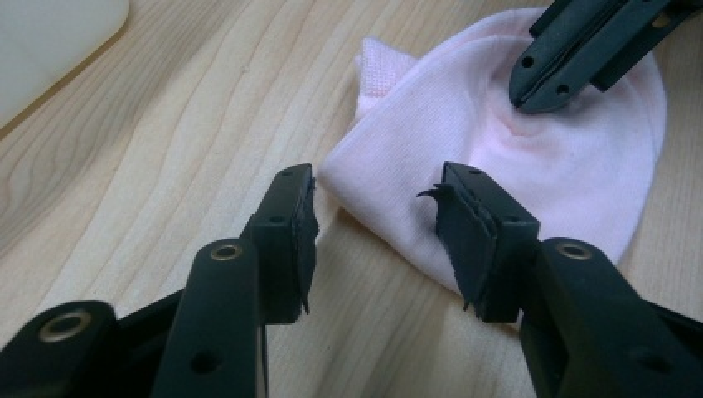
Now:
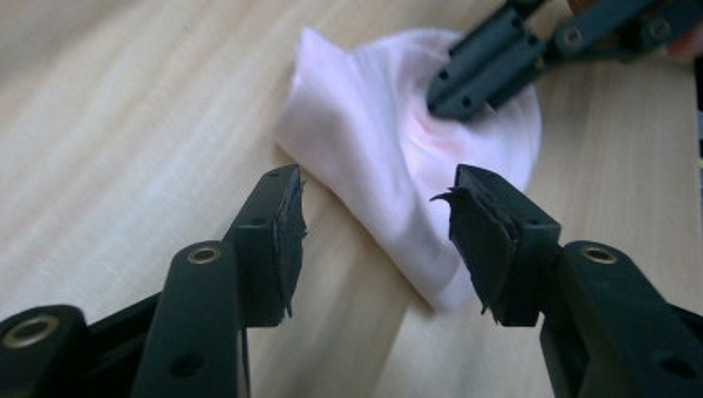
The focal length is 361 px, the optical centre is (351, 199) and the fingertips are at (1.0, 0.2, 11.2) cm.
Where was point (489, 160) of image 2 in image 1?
[592, 158]
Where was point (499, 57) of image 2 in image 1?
[603, 24]
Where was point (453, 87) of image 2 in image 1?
[542, 73]
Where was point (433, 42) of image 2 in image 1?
[509, 24]
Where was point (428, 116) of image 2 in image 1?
[514, 114]
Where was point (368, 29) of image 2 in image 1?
[437, 29]
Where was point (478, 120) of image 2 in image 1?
[578, 109]
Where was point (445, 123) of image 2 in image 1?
[534, 119]
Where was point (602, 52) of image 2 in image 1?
out of view
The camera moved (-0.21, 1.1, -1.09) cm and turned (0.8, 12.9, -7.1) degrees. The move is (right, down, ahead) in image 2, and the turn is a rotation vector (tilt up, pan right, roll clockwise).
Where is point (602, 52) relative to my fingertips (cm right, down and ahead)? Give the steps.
Same point in image 1: out of view, so can't triangulate
Estimated depth ≈ 11.7 cm
Right of the camera = (x − centre x) × depth ÷ focal length = (602 − 351) × 11.7 ÷ 361 = 8.1 cm
Down from the camera = (y − centre y) × depth ÷ focal length = (52 − 199) × 11.7 ÷ 361 = -4.8 cm
Offset = (right, down, depth) − fingertips = (8.1, -4.8, 11.7) − (1.0, 0.2, 11.2) = (7.1, -5.0, 0.5) cm
Between the fingers? no
